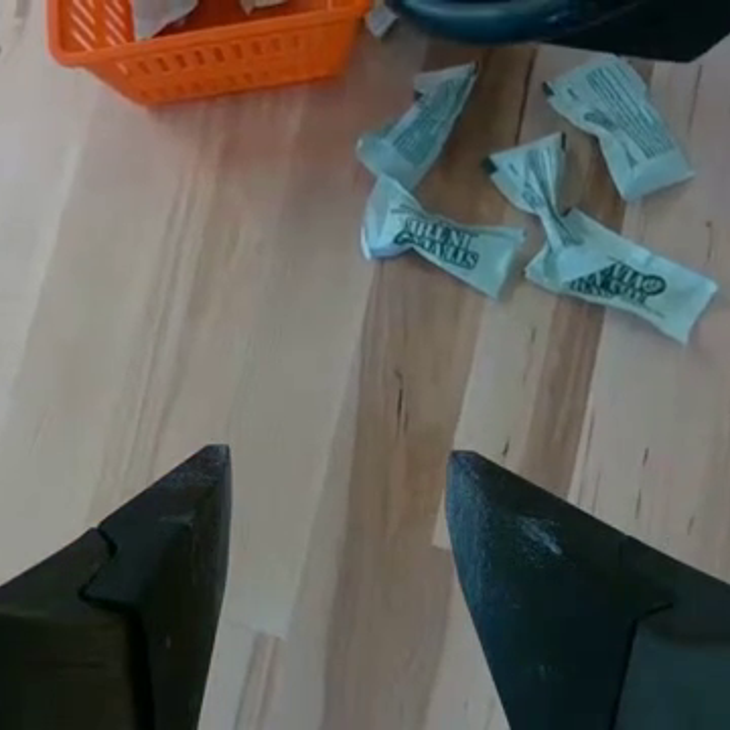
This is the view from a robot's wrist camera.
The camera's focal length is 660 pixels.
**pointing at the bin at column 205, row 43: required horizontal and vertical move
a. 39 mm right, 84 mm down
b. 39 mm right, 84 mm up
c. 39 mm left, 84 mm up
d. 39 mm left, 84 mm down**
c

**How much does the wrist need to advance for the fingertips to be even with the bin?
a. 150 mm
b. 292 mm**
a

